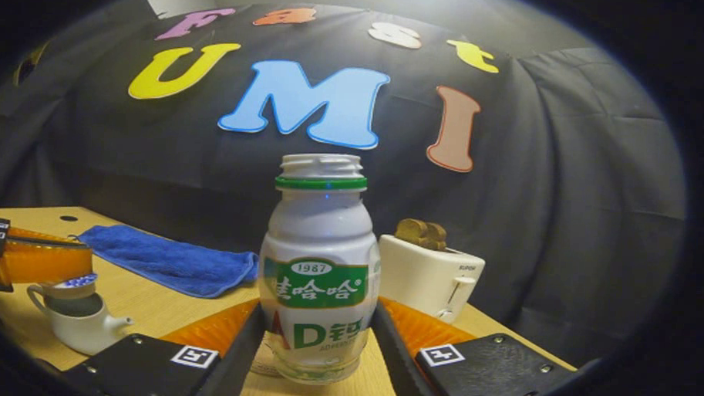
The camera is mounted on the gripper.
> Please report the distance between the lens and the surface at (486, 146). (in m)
about 0.584 m
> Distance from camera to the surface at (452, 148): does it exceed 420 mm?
yes
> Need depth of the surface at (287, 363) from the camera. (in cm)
about 10.3 cm
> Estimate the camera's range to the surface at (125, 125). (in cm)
about 39.2 cm
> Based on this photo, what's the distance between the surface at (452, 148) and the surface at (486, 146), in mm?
about 148 mm
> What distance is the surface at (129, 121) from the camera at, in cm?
about 39.5 cm
